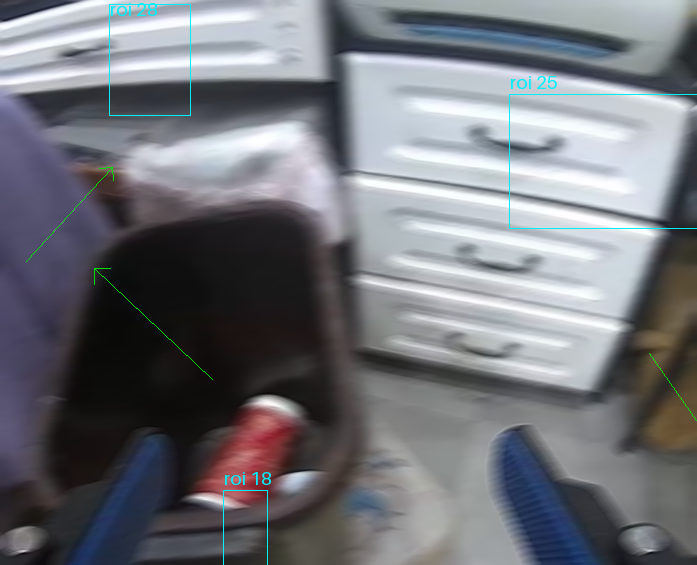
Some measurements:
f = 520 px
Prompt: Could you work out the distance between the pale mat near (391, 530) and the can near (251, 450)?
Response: 17.6 cm

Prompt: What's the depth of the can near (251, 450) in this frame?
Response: 52.3 cm

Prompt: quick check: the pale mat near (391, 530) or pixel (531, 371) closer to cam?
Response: the pale mat near (391, 530)

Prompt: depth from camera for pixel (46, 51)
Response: 70.9 cm

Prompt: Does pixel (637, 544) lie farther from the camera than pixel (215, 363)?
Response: no

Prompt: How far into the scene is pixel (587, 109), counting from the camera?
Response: 54.4 cm

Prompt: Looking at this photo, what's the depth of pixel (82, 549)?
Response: 6.9 cm

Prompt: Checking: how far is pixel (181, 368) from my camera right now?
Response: 54.1 cm

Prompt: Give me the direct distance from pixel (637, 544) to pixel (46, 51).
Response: 95.3 cm

